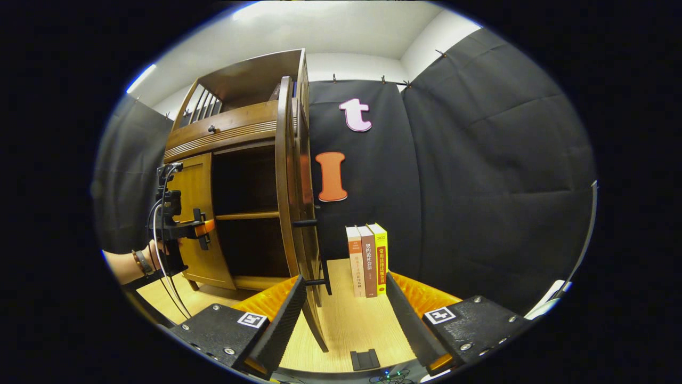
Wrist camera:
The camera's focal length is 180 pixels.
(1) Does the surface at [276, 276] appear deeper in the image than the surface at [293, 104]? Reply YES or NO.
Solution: YES
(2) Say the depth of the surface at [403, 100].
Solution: around 107.7 cm
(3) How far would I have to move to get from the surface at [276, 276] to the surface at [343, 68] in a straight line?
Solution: around 182.9 cm
